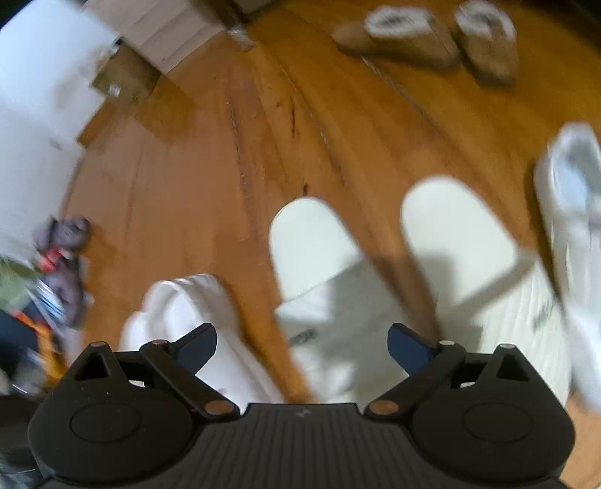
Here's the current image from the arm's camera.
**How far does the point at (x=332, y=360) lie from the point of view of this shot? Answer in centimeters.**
Its depth is about 27.0 cm.

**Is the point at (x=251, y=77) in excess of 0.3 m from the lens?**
yes

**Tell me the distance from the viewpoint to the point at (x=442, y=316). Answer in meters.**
0.232 m from the camera.

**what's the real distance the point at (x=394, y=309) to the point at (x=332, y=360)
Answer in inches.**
My estimate is 3.2 in.

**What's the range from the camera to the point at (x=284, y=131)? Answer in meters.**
It's roughly 0.423 m from the lens.

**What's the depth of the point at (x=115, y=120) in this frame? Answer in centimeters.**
The camera is 110.6 cm from the point at (x=115, y=120).

